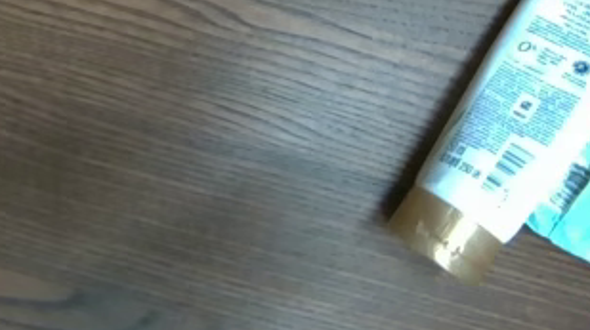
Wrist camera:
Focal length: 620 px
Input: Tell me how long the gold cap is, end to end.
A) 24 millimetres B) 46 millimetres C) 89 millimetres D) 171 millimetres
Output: B
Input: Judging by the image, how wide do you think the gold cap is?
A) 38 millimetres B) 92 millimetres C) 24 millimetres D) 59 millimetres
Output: C
